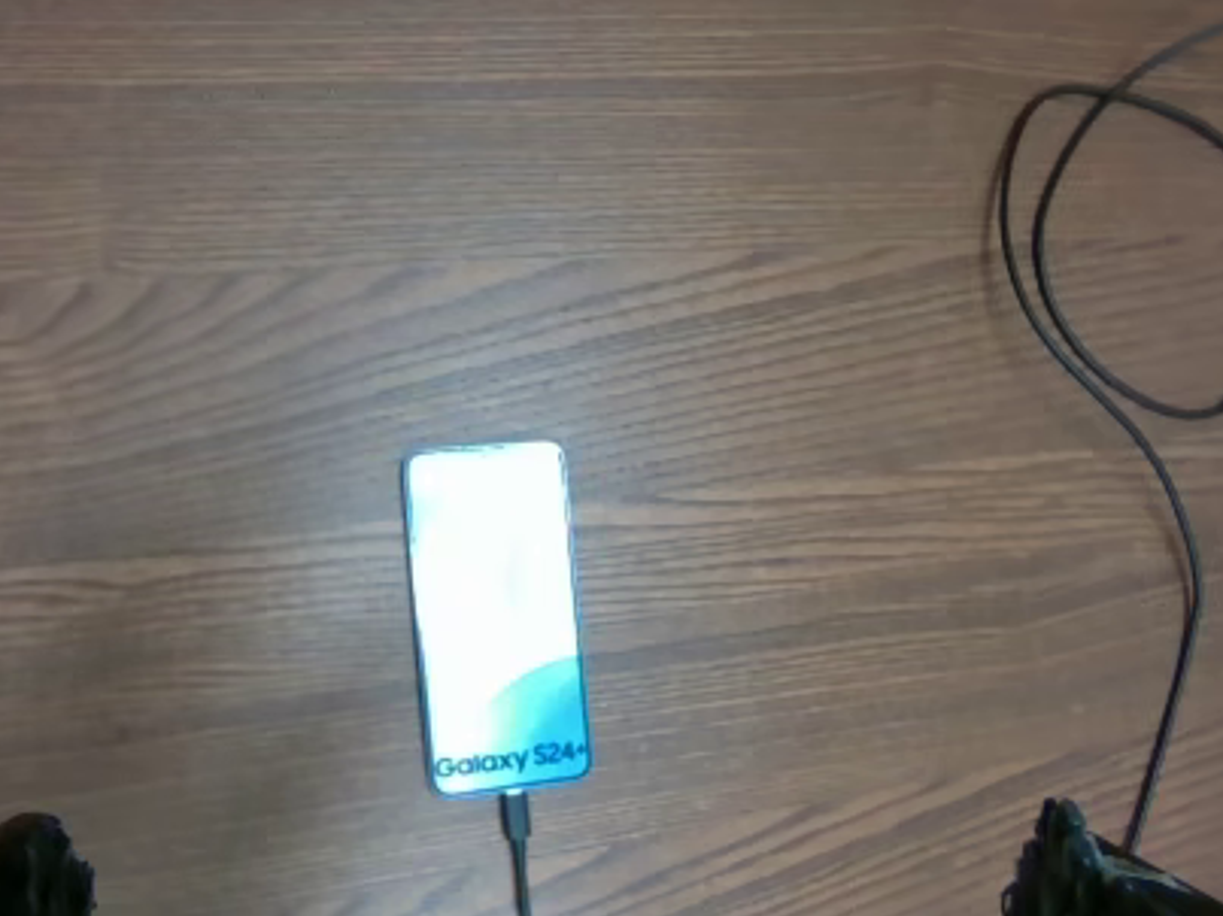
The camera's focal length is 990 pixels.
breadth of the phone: 2.9 in
